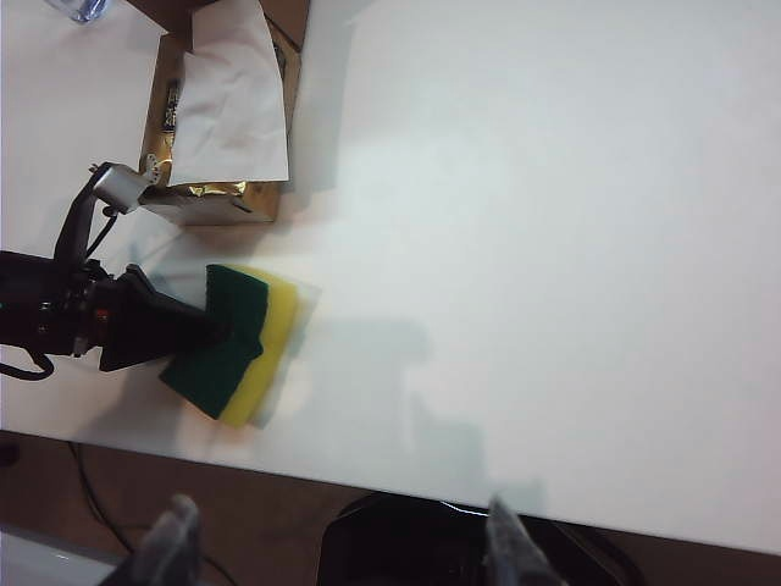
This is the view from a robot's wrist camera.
Q1. L/R offset to the sponge at (239,344) from the tips? Report lengths in inches.
A1. Left: 4.1 in.

Q2. Still short of the sponge at (239,344) after the jaws advance 19 in straight ahead? Answer yes or no.
A2. No.

